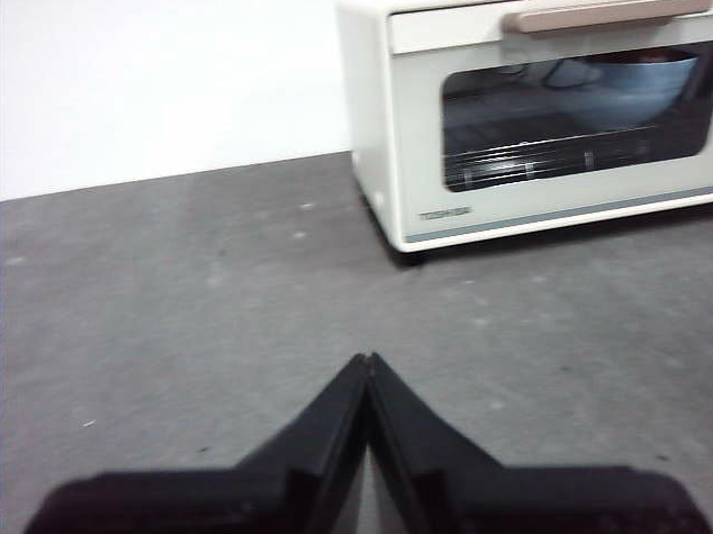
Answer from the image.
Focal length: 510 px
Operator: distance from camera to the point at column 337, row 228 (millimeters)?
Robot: 513 millimeters
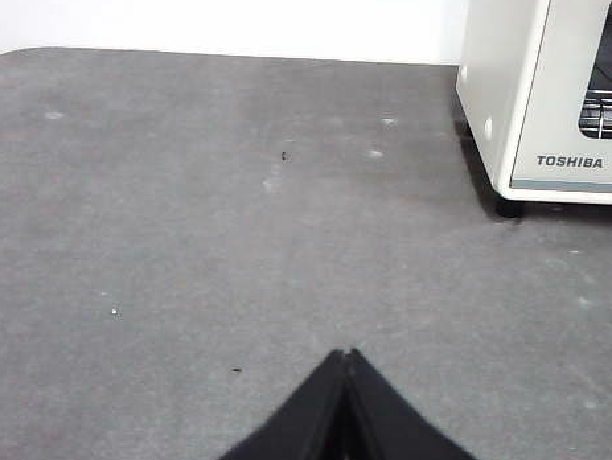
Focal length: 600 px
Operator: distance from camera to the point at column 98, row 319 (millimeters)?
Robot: 316 millimeters
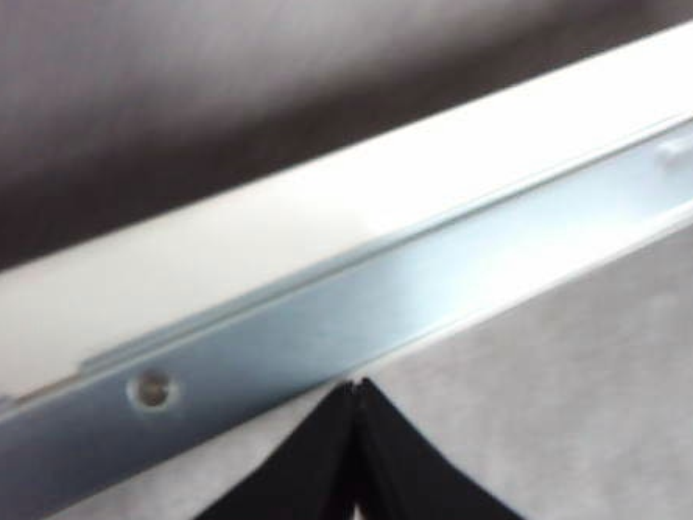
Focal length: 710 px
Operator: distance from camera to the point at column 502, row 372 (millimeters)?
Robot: 197 millimeters
